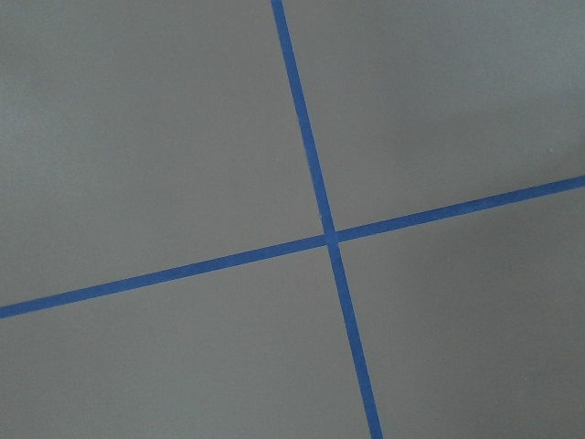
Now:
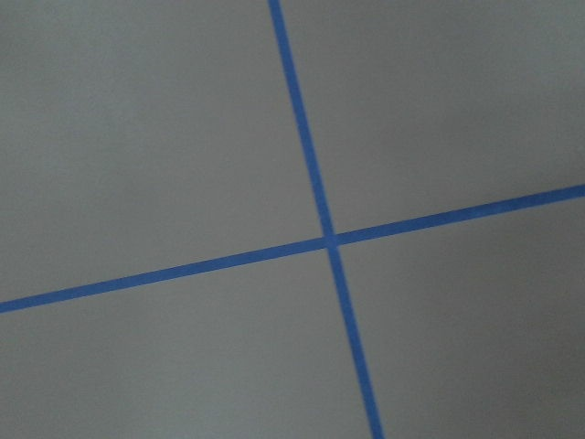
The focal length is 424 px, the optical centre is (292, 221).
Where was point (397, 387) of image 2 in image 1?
[399, 377]
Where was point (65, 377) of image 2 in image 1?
[54, 388]
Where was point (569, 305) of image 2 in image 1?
[550, 291]
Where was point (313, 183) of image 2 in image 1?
[315, 182]
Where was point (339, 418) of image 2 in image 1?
[345, 412]
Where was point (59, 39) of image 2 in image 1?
[54, 40]
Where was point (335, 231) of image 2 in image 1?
[336, 229]
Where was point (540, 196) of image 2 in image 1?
[520, 192]
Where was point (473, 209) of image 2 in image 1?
[462, 206]
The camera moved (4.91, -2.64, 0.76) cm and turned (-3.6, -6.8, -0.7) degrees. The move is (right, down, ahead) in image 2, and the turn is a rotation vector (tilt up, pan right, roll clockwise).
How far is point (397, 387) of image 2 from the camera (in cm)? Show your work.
In image 1: (399, 377)
Lens distortion: small
Without the rotation = (399, 377) rotated by (3.6, 6.8, 0.7) degrees = (450, 354)
Shift in x = 450 − 397 = 53 px
Pixels from centre = 450 − 292 = 158 px
Depth = (focal length × move right − pixels from centre × move ahead) ÷ shift = (424 × 4.91 − 158 × 0.76) ÷ 53 = (2081.84 − 120.08) ÷ 53 = 1961.76 ÷ 53 = 37.0 cm
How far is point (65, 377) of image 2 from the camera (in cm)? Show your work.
In image 1: (54, 388)
Lens distortion: small
Without the rotation = (54, 388) rotated by (3.6, 6.8, 0.7) degrees = (119, 347)
Shift in x = 119 − 65 = 54 px
Pixels from centre = 119 − 292 = -173 px
Depth = (focal length × move right − pixels from centre × move ahead) ÷ shift = (424 × 4.91 − (-173) × 0.76) ÷ 54 = (2081.84 − (-131.48)) ÷ 54 = 2213.32 ÷ 54 = 41.0 cm
